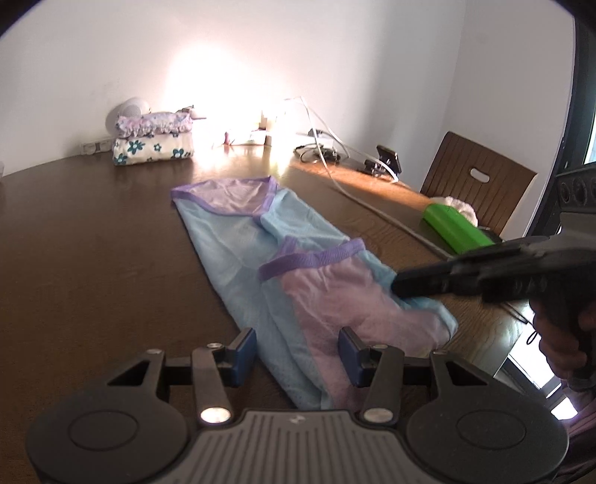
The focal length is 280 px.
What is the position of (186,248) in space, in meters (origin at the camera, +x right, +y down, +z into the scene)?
(-0.108, -0.018, 0.247)

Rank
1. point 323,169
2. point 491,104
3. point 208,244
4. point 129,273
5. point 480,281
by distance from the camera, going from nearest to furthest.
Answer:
point 480,281, point 129,273, point 208,244, point 323,169, point 491,104

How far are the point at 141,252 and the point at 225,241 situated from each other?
0.083 meters

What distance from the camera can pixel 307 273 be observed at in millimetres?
201

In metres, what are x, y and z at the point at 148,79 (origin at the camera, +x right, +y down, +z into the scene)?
(-0.384, -0.477, 0.499)

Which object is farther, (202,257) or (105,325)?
(202,257)

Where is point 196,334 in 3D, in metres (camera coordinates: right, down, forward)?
(-0.068, 0.044, 0.170)

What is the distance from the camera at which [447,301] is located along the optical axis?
0.251 meters

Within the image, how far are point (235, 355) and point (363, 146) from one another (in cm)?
103.6

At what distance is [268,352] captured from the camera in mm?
163

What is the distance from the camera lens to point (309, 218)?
0.328m

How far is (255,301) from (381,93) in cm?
101.1

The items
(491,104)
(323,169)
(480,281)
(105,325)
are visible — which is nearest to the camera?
(480,281)

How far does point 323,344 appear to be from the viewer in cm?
15.8

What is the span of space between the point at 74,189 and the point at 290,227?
366mm

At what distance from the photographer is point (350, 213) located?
38.4 cm

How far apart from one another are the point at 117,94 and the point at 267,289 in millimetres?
687

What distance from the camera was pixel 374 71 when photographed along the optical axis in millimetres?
786

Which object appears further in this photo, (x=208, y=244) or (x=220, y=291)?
(x=208, y=244)

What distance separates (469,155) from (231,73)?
83.6 cm

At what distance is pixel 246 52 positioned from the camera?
0.578 meters

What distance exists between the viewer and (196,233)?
10.15 inches

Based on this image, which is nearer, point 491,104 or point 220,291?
point 220,291
